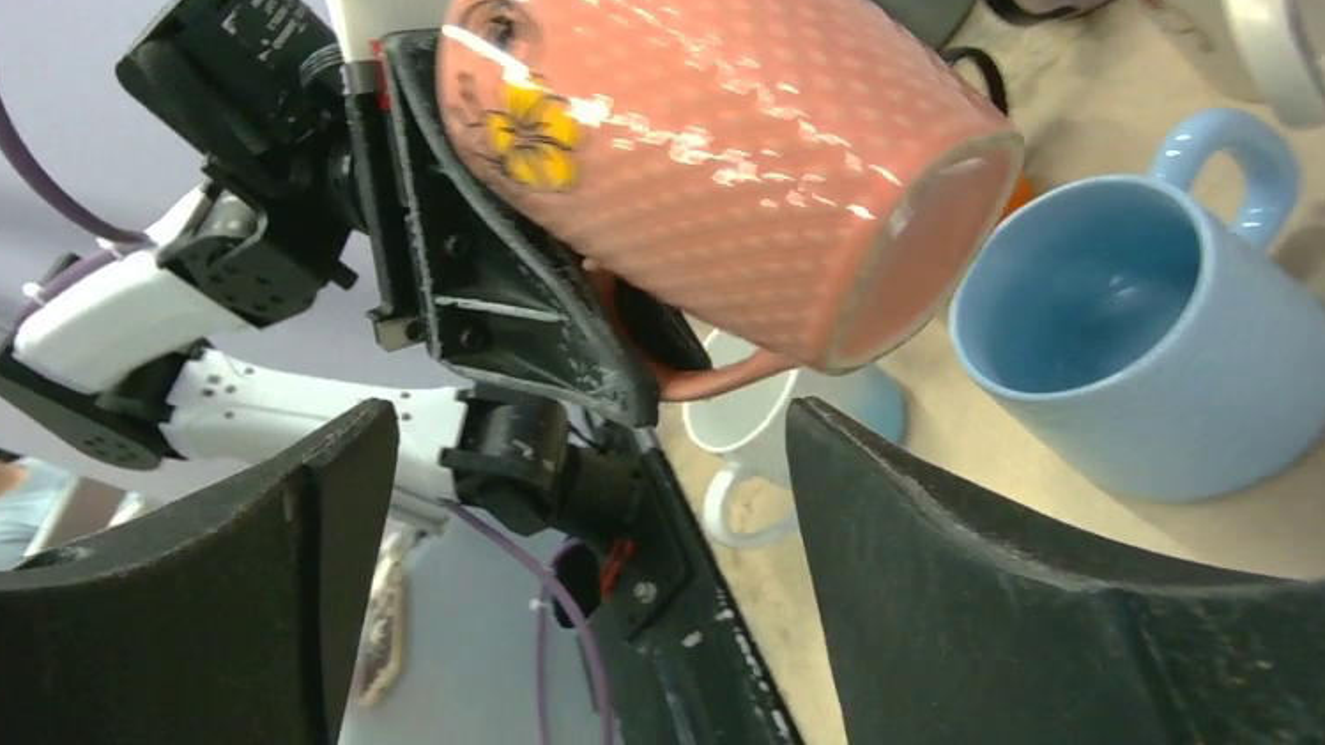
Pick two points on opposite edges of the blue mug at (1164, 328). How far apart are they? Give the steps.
Physical size ≈ 12.1 cm
Edge pixels: (1085, 179), (1248, 485)
Apparent size = √((1248 - 1085)² + (485 - 179)²) = 347 px
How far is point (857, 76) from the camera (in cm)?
12.2
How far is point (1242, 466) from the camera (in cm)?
26.2
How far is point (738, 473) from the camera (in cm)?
38.9
